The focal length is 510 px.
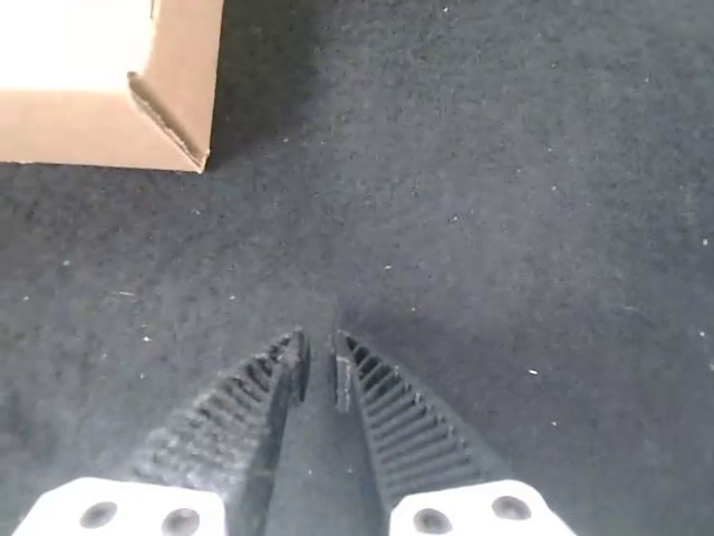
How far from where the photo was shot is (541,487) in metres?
0.136

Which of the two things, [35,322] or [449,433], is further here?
[35,322]

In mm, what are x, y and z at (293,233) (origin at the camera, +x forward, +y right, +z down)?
(147, -16, -9)

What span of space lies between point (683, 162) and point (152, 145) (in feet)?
0.484

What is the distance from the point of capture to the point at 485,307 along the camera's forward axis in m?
0.145

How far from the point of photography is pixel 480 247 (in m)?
0.147

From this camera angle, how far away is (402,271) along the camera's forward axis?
0.479 feet

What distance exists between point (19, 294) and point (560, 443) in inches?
6.14

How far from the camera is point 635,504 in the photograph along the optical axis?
0.455 feet

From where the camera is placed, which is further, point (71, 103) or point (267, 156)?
point (267, 156)

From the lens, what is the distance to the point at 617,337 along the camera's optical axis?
0.144 m

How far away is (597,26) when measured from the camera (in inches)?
5.94

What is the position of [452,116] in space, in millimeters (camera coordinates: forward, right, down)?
(150, 30, -43)

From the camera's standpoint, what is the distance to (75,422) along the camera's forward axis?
5.26 inches

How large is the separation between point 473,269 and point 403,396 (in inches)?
2.14

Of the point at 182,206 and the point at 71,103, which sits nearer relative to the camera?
the point at 71,103

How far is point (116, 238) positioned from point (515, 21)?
0.432 ft

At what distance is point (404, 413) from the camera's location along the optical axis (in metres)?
0.101

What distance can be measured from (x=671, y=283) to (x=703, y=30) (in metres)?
0.076

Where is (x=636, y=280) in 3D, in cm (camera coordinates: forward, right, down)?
(14.5, 8.2, 0.5)

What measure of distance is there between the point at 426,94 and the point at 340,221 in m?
0.046
